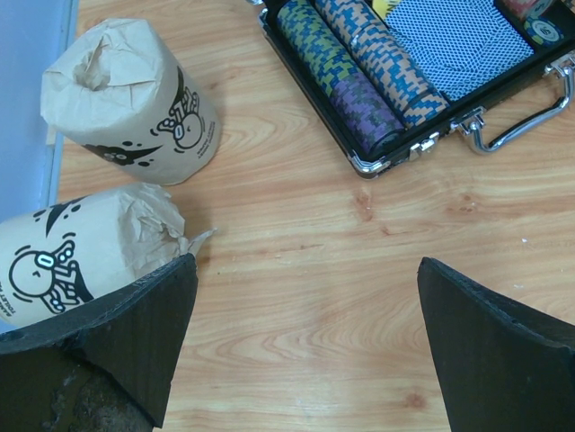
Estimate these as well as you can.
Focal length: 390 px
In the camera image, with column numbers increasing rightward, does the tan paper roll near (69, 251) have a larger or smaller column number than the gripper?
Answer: Smaller
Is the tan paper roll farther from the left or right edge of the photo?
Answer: Right
